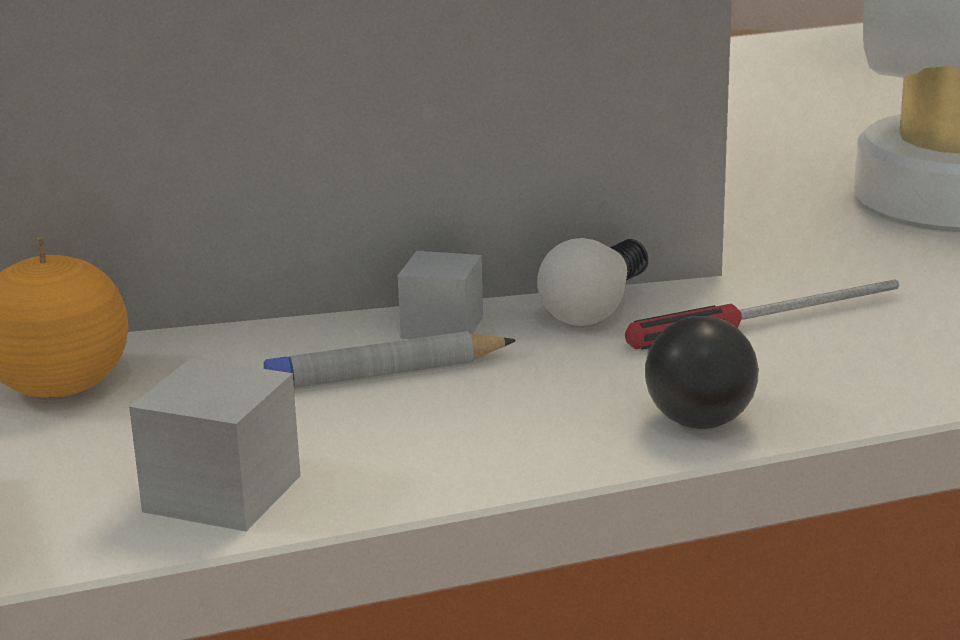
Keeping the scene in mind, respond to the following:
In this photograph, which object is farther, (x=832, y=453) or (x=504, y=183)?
(x=504, y=183)

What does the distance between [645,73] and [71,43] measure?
0.803 feet

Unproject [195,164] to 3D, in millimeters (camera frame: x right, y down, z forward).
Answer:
(-121, -66, 706)

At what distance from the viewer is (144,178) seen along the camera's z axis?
70.5cm

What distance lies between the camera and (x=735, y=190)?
88.3cm

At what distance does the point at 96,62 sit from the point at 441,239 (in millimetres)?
168

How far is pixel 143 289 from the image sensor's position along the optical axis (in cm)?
72.4

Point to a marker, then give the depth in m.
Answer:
(386, 358), 0.675 m

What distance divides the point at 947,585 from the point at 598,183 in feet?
4.845

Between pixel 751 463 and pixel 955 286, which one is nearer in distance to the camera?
pixel 751 463

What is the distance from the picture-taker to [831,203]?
0.861 metres

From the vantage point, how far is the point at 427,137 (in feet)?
2.364

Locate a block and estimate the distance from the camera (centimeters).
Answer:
(216, 443), 56.0 centimeters

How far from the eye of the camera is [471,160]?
28.67 inches

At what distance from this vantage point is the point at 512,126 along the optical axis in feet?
2.381

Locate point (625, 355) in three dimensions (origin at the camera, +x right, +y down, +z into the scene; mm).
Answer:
(61, 15, 694)

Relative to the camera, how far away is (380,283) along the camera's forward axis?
0.743m

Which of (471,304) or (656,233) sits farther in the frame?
(656,233)

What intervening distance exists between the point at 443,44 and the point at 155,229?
0.483 feet
